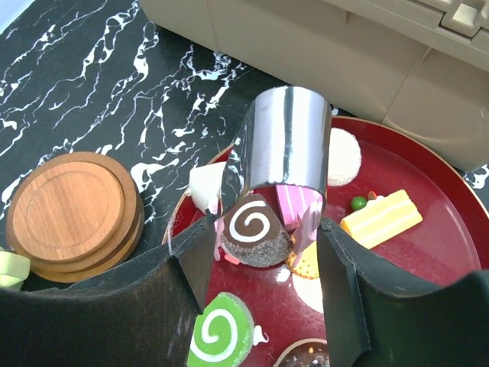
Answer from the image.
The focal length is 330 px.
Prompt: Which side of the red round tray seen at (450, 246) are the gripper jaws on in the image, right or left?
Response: Left.

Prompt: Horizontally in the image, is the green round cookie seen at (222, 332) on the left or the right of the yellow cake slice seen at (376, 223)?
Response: Left.

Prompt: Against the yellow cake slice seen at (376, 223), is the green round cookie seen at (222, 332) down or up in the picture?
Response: Down.

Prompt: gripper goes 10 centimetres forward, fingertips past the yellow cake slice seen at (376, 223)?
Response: Yes.

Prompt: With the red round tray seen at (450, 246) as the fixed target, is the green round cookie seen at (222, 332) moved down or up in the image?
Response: Up.

